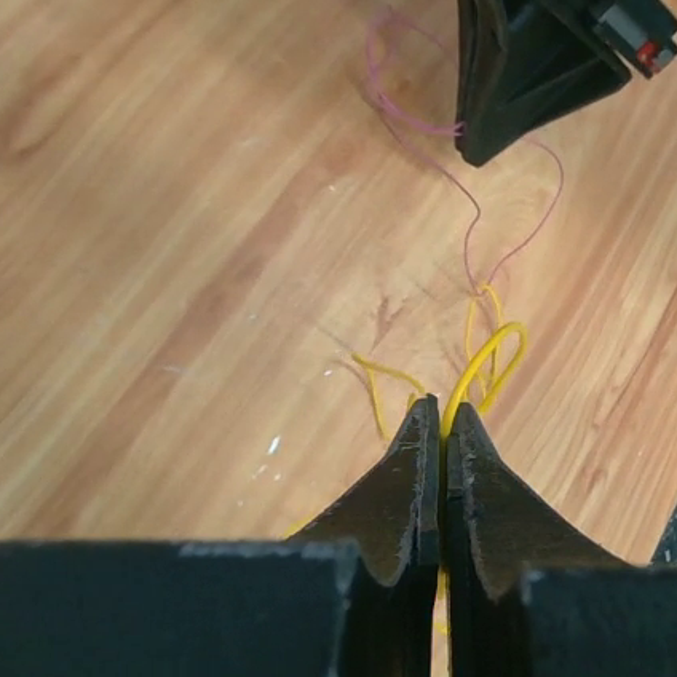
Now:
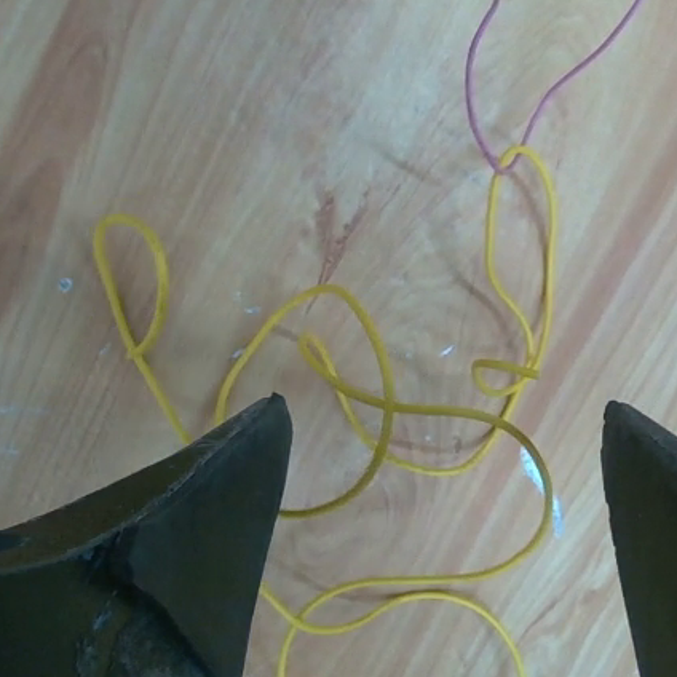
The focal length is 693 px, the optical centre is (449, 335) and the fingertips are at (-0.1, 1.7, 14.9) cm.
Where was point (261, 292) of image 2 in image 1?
[346, 340]
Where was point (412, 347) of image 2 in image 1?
[420, 388]
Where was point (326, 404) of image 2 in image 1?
[370, 410]
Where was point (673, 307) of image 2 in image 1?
[564, 396]
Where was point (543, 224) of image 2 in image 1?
[494, 334]
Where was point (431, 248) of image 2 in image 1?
[434, 335]
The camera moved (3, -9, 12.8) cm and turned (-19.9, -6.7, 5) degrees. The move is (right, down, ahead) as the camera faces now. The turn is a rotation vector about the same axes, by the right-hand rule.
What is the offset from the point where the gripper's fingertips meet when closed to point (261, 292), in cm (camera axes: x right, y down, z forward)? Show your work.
Match in image 1: (346, 340)
Lens distortion: small
Corrected for the turn = (346, 340) rotated by (19.9, 6.7, -5) degrees = (415, 97)
Shift in y = 97 − 292 = -195 px
Pixels from centre = 97 − 335 = -238 px
Depth = (focal length × move down − pixels from centre × move ahead) / shift = (693 × (-9) − (-238) × 12.8) / (-195) = (-6237 − (-3046.4)) / (-195) = -3190.6 / (-195) = 16.4 cm
Right of the camera = (x − centre x) × depth / focal length = (261 − 449) × 16.4 / 693 = -4.4 cm
Down from the camera = (y − centre y) × depth / focal length = (292 − 335) × 16.4 / 693 = -1.0 cm
Offset = (right, down, depth) − fingertips = (-4.4, -1.0, 16.4) − (-0.1, 1.7, 14.9) = (-4.3, -2.7, 1.5) cm
Is that point where the fingertips would close? no
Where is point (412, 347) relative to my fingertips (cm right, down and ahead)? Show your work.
Match in image 1: (420, 388)
Lens distortion: small
Corrected for the turn = (420, 388) rotated by (19.9, 6.7, -5) degrees = (496, 141)
Shift in y = 141 − 347 = -206 px
Pixels from centre = 141 − 335 = -194 px
Depth = (focal length × move down − pixels from centre × move ahead) / shift = (693 × (-9) − (-194) × 12.8) / (-206) = (-6237 − (-2483.2)) / (-206) = -3753.8 / (-206) = 18.2 cm
Right of the camera = (x − centre x) × depth / focal length = (412 − 449) × 18.2 / 693 = -1.0 cm
Down from the camera = (y − centre y) × depth / focal length = (347 − 335) × 18.2 / 693 = 0.3 cm
Offset = (right, down, depth) − fingertips = (-1.0, 0.3, 18.2) − (-0.1, 1.7, 14.9) = (-0.9, -1.4, 3.3) cm
Is that point where the fingertips would close? no
